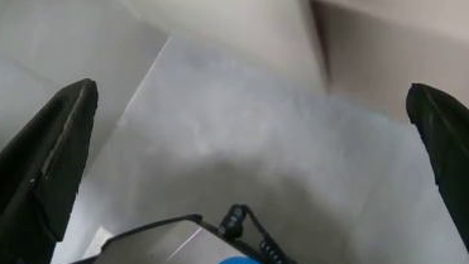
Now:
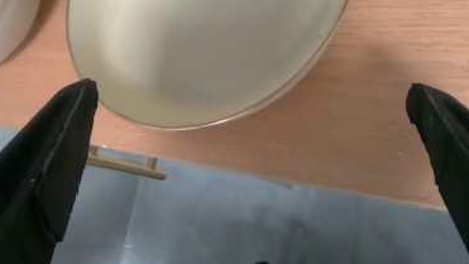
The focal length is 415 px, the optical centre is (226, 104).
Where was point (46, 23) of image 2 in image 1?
out of view
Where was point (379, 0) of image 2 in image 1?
out of view
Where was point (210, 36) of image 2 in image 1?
out of view
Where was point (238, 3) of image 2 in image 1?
out of view
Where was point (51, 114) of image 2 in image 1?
on the gripper
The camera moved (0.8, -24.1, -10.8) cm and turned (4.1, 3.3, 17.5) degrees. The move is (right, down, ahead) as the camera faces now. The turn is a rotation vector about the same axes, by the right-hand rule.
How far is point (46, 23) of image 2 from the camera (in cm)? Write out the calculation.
Same point in image 1: out of view, so can't triangulate
Estimated depth ≈ 28.0 cm
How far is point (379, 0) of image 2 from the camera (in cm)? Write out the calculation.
Same point in image 1: out of view, so can't triangulate
Estimated depth ≈ 20.0 cm
